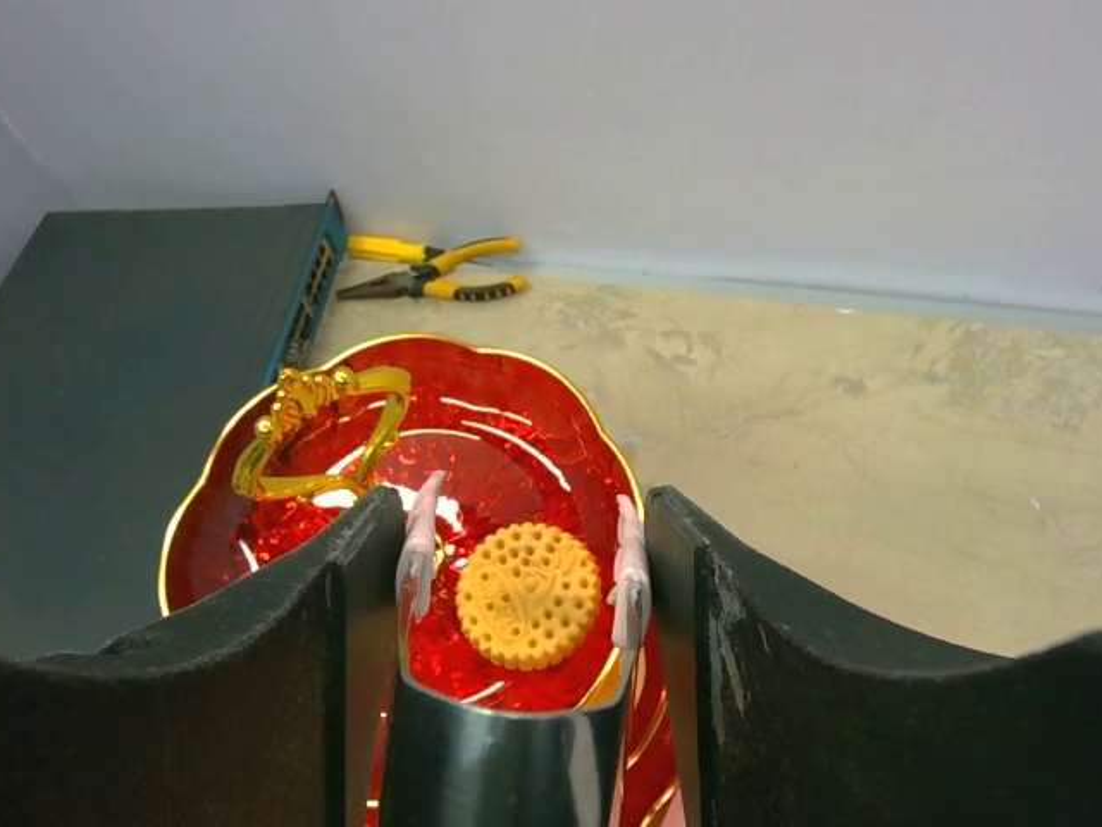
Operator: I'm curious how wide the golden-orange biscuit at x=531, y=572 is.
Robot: Probably around 46 millimeters.
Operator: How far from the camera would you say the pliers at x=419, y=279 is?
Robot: Around 627 millimeters.
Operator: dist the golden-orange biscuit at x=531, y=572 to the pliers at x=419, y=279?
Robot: Estimated: 430 millimeters.
